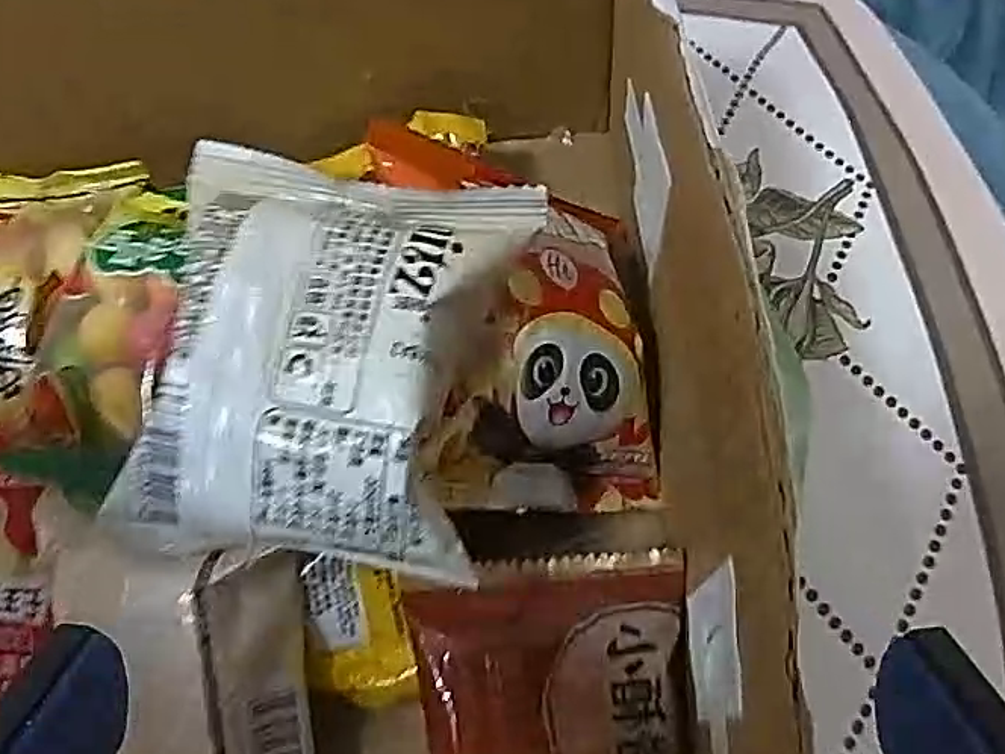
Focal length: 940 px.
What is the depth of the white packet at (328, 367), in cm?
18.9
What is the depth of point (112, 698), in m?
0.105
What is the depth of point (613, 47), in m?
0.261
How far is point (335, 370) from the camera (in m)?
0.172
